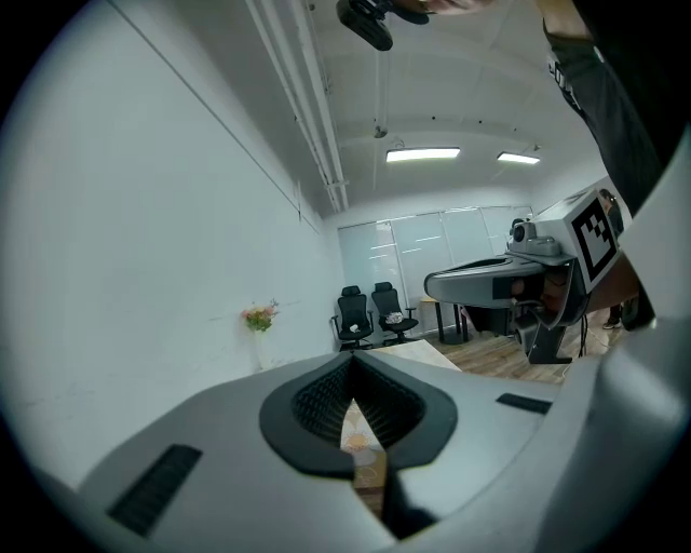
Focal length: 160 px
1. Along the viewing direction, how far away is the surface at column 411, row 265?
299 centimeters
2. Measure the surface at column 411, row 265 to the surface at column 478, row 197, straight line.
238 centimeters
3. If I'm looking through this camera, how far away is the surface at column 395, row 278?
300 centimeters
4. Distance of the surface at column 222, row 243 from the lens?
74 centimeters
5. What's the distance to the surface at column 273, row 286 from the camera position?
120 centimeters
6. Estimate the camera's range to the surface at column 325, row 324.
234 centimeters
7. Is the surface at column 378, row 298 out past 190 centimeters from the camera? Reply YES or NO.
YES
